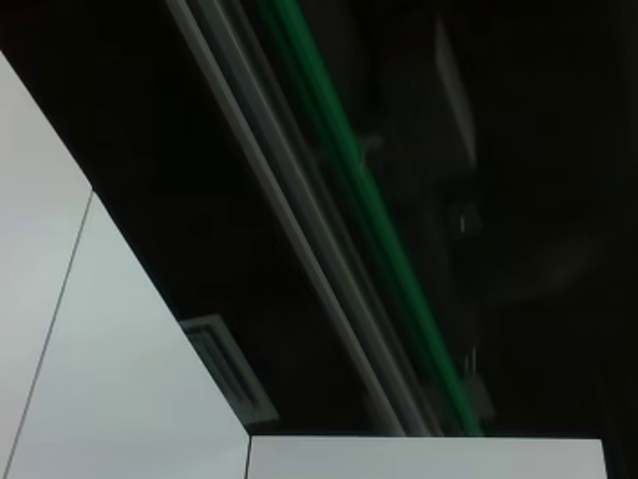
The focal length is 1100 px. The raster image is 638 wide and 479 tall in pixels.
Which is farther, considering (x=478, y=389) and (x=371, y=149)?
(x=478, y=389)

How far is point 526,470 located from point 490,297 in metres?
1.983

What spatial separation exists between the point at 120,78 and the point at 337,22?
50.6 cm

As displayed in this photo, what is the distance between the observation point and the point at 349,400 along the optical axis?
10.656 ft

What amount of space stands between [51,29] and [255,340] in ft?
3.600

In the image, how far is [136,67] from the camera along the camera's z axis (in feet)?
8.124

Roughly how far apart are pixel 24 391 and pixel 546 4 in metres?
1.907

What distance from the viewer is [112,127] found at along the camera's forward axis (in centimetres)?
261.3

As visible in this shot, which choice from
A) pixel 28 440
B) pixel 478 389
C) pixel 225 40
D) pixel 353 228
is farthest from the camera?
pixel 478 389

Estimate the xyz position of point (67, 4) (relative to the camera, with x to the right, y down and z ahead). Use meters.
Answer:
(-0.541, -0.505, 2.377)

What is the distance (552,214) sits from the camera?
2.951m

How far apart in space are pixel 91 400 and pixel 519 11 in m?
1.813

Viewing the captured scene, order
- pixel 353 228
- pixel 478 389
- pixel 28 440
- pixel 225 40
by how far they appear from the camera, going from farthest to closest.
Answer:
pixel 478 389
pixel 353 228
pixel 225 40
pixel 28 440

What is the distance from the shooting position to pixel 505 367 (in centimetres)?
344.3

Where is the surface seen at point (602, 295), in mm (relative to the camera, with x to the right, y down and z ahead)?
(800, 160, 3168)

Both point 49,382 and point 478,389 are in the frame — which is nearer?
point 49,382

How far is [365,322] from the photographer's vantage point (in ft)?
9.465

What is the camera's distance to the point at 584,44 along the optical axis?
2561mm

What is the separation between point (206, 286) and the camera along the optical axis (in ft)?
9.760

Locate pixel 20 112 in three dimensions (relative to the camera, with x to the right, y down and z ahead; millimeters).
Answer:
(-252, -107, 928)

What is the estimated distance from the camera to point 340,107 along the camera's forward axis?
2582 mm

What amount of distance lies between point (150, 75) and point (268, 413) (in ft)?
4.195

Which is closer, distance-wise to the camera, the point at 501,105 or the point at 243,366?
the point at 501,105
